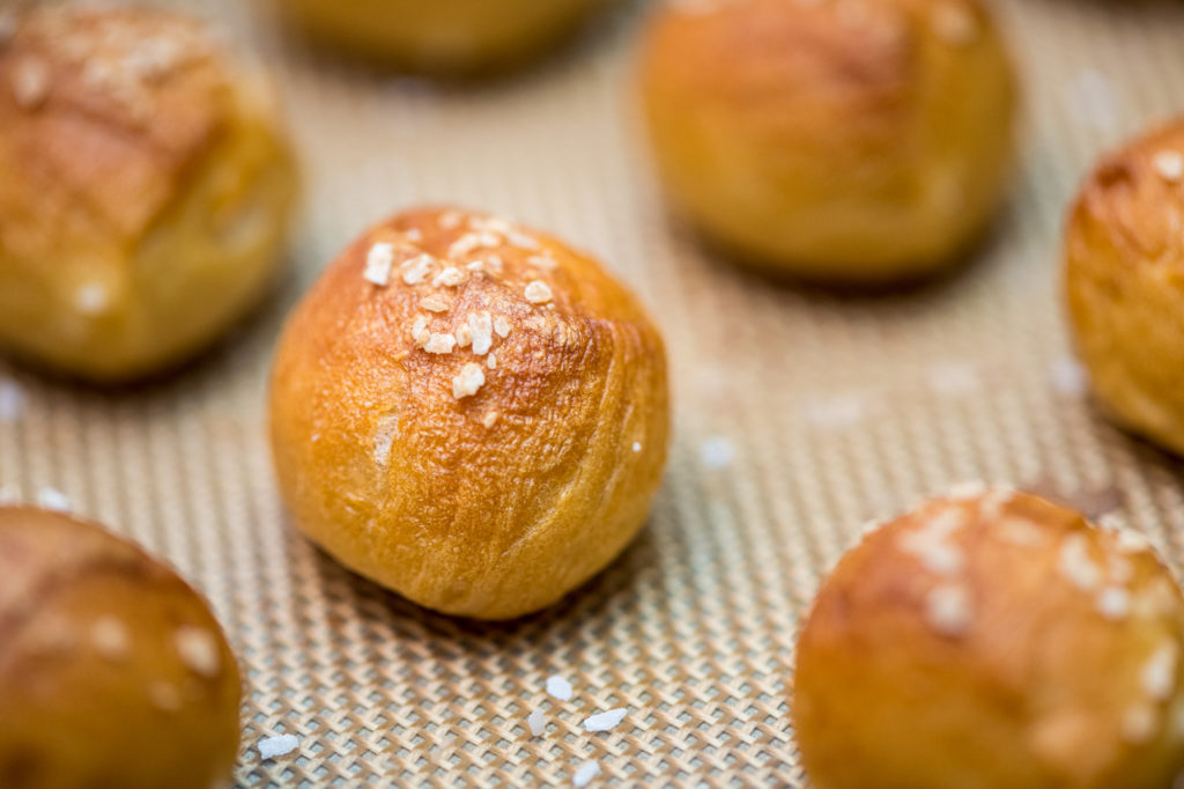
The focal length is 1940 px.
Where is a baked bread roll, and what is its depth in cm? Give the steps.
Position in the image: (471, 414)
Opposite edges: (332, 265), (605, 563)
Size in pixels = sqrt((605 - 332)^2 + (563 - 265)^2) = 404 px
True size: about 4.0 cm
Distance from the camera = focal length * true size / size in pixels = 1940 * 4.0 / 404 = 19.2 cm
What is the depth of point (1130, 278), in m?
0.200
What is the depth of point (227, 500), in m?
0.214
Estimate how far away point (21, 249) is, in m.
0.211
